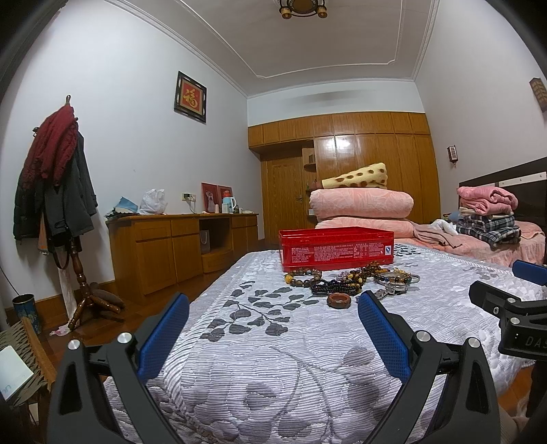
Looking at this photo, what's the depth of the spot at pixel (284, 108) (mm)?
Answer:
Estimated at 3649 millimetres.
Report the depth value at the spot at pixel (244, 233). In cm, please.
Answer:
It's about 284.7 centimetres away.
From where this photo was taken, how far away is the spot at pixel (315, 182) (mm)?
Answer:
Roughly 3729 millimetres from the viewpoint.
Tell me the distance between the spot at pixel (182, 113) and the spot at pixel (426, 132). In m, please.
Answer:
Roughly 4.033 metres.
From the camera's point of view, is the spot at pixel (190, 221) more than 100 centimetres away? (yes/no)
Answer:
yes
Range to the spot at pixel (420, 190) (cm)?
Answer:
Close to 295.7 centimetres.
